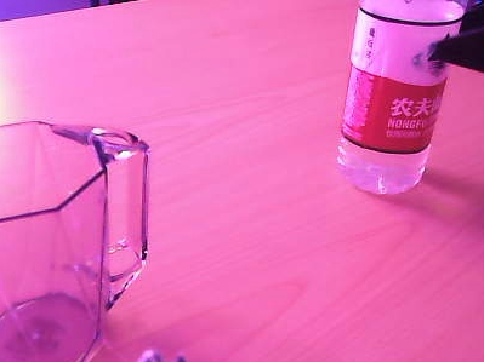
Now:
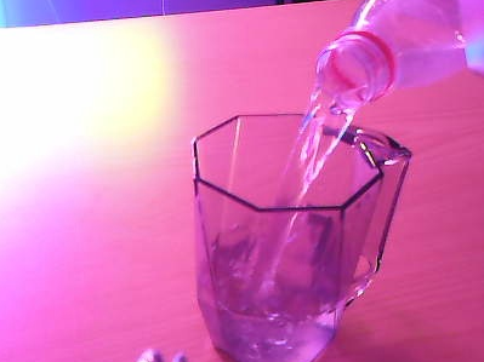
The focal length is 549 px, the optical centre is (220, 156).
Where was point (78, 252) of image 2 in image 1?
out of view
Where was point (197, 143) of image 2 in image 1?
out of view
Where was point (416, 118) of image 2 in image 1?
[201, 108]
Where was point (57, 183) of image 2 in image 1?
out of view
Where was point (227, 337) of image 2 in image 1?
out of view
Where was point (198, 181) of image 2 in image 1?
out of view
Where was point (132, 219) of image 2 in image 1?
out of view
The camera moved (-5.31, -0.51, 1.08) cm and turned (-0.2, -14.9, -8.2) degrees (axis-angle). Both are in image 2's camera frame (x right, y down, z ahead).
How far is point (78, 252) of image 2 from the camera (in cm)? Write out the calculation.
Same point in image 1: out of view, so can't triangulate
Depth by eye: about 33.2 cm
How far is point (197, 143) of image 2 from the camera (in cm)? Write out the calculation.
Same point in image 1: out of view, so can't triangulate
Depth by eye: about 23.9 cm
